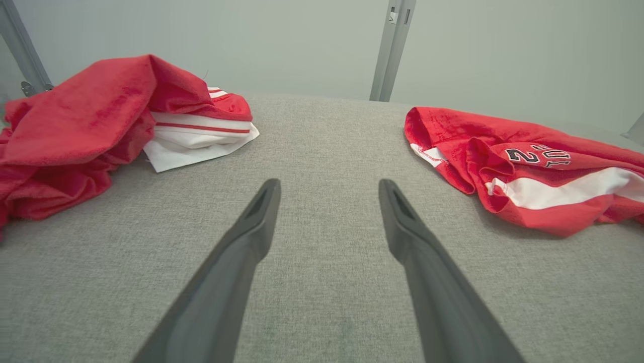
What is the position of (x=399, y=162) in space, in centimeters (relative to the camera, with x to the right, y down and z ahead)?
(8.8, -1.3, 27.7)

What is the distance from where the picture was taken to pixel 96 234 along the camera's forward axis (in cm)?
17.8

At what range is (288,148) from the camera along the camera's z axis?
11.00 inches

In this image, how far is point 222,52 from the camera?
23.51 inches

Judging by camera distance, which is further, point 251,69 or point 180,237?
point 251,69

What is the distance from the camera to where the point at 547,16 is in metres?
0.55

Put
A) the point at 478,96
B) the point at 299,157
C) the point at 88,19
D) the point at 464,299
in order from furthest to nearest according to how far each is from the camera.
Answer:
the point at 478,96, the point at 88,19, the point at 299,157, the point at 464,299

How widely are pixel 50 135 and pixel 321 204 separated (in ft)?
0.73

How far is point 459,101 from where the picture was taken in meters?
0.68

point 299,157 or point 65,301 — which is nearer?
point 65,301

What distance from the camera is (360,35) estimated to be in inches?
23.11

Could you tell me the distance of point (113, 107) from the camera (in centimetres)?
18.0

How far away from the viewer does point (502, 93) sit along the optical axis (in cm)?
67.1

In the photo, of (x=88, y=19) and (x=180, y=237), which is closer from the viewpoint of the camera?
(x=180, y=237)

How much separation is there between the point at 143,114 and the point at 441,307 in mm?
238

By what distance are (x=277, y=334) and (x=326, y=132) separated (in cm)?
22.7

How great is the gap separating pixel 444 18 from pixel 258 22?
0.43 meters

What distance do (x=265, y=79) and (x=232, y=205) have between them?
1.712 ft

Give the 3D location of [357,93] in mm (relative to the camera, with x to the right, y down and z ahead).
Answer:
(98, -221, 676)

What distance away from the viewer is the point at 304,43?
597 mm

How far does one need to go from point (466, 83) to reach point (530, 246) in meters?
0.58

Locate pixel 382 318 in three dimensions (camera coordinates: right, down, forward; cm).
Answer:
(3.9, 9.4, 15.7)

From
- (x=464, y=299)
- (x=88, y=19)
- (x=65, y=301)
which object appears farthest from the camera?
(x=88, y=19)
